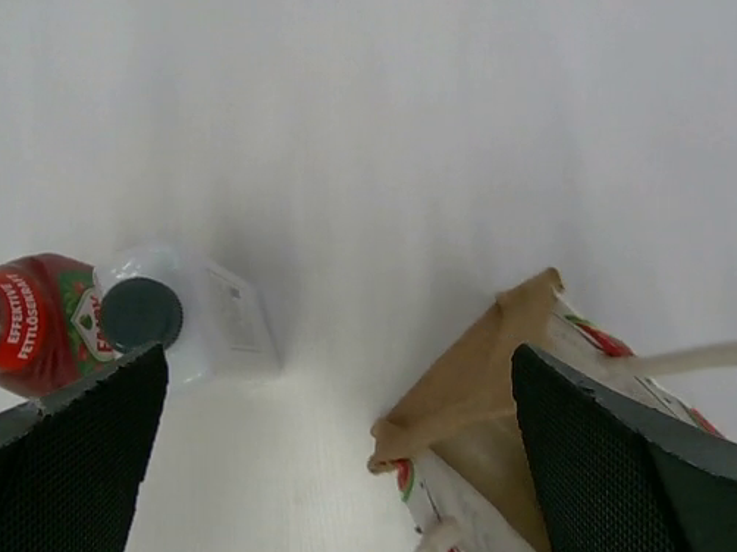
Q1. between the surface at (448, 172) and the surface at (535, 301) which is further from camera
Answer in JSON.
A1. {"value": "surface at (448, 172)"}

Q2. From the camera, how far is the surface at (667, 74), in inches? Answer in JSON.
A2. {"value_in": 17.5}

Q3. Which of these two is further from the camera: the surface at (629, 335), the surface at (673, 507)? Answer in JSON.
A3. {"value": "surface at (629, 335)"}

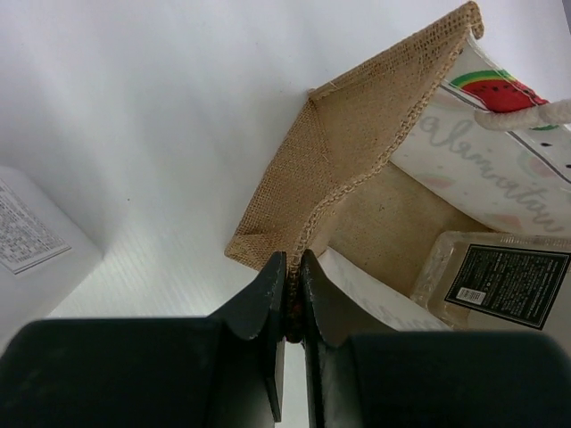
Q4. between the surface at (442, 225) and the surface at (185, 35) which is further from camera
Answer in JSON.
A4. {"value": "surface at (442, 225)"}

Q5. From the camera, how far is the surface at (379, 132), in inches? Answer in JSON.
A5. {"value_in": 5.5}

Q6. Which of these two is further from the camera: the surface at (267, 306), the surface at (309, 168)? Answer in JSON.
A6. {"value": "surface at (309, 168)"}

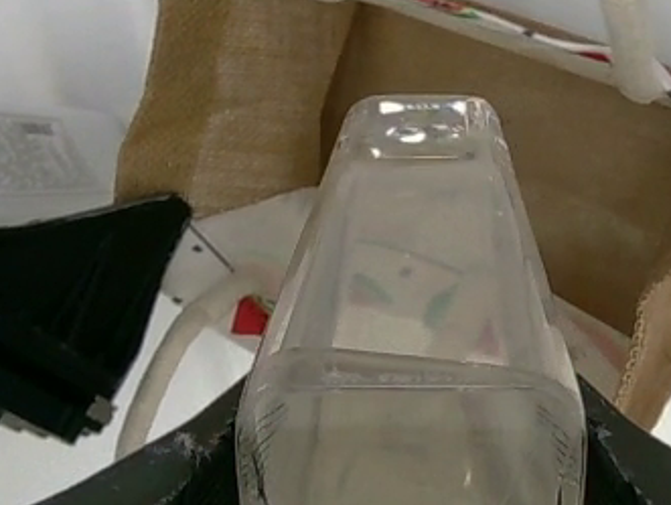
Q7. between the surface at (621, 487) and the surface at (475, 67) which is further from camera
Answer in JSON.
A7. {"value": "surface at (475, 67)"}

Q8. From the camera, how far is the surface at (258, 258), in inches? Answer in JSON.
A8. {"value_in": 12.7}

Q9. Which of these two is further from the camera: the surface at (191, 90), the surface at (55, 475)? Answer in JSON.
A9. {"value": "surface at (55, 475)"}

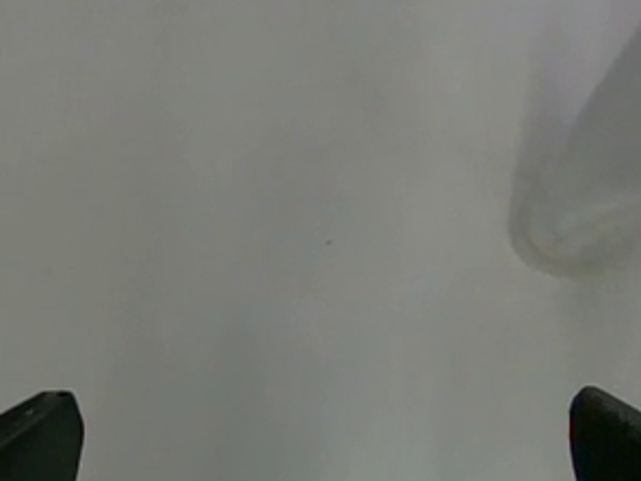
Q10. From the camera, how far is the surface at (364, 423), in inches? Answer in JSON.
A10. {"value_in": 15.6}

